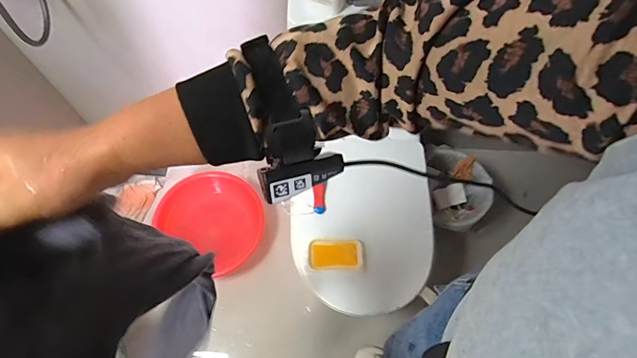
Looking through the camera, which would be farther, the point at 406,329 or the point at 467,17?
the point at 406,329

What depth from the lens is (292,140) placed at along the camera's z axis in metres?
0.29

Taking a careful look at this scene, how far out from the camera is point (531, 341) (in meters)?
0.21

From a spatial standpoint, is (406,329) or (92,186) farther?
(406,329)

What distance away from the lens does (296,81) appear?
26.7 centimetres

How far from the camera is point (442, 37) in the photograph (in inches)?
9.57

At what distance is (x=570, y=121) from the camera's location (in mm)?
207

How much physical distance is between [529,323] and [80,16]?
4.038 feet

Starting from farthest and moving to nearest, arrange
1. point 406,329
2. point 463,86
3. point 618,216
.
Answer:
point 406,329
point 463,86
point 618,216

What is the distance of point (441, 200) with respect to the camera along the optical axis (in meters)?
1.26

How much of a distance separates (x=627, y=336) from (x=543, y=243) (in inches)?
2.11

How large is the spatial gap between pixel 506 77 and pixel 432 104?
0.06 metres

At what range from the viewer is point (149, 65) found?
1.23 meters

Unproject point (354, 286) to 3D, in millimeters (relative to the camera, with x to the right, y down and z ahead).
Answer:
(85, 257, 939)

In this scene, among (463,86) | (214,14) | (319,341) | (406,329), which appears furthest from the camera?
(319,341)

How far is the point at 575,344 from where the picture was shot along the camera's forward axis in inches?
7.58

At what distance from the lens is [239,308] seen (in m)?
1.27

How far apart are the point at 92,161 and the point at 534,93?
0.26 metres

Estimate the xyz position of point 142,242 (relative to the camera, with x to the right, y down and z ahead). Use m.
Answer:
(-0.194, 0.070, 0.426)

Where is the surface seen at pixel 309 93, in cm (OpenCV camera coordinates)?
(-0.6, -5.8, 27.0)

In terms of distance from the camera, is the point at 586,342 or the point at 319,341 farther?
the point at 319,341

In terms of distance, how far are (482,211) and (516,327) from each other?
108.4 centimetres

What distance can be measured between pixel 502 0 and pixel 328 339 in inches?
48.36
